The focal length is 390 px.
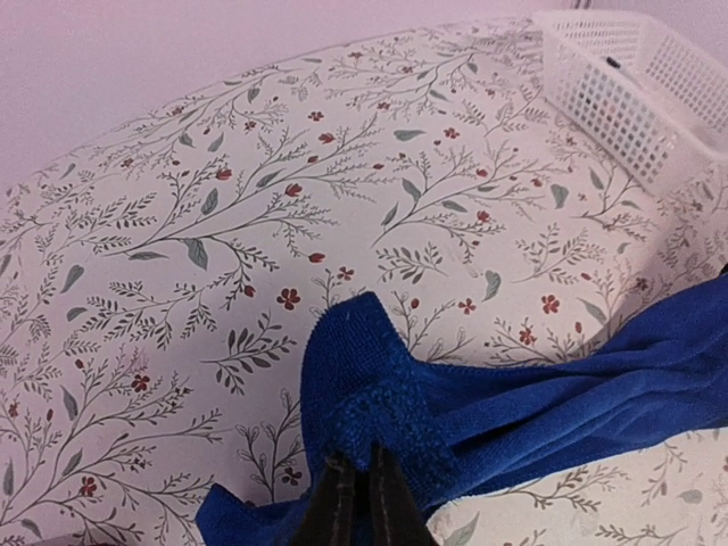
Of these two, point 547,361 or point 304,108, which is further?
point 304,108

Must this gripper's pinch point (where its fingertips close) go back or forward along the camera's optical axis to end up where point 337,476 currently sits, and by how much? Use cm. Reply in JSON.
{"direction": "back", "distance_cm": 1.7}

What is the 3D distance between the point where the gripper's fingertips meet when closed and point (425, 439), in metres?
0.02

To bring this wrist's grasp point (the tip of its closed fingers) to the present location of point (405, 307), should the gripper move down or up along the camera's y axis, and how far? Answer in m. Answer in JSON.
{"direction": "up", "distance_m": 0.023}

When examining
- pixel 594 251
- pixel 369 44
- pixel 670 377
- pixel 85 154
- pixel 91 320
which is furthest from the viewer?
pixel 369 44

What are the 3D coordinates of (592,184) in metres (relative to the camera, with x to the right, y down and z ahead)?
(0.235, -0.084, 0.341)

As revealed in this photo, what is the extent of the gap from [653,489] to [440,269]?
0.24 meters

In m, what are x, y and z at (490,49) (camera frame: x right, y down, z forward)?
(0.190, -0.317, 0.482)

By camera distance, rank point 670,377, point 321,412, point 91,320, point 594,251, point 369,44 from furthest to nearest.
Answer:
point 369,44, point 594,251, point 91,320, point 670,377, point 321,412

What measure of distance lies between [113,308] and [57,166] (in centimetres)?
25.2

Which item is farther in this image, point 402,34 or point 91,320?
point 402,34

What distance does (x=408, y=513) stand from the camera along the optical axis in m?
0.06

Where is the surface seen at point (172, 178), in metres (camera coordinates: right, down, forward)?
(-0.184, -0.088, 0.344)

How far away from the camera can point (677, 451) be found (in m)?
0.20

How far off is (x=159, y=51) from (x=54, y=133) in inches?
6.52

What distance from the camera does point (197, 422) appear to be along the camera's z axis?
0.23 m

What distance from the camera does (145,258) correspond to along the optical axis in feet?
0.97

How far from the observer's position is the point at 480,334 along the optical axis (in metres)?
0.26

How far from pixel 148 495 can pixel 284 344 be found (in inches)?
5.69

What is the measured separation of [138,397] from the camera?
235 mm

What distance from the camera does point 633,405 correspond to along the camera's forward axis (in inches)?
8.07

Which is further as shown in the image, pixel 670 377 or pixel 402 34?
pixel 402 34

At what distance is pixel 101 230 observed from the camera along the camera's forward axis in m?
0.31

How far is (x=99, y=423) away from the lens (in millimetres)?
222

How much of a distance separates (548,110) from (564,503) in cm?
41.2

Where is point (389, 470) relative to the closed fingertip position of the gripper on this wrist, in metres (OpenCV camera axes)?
(0.006, -0.006, -0.015)

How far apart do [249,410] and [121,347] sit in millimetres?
117
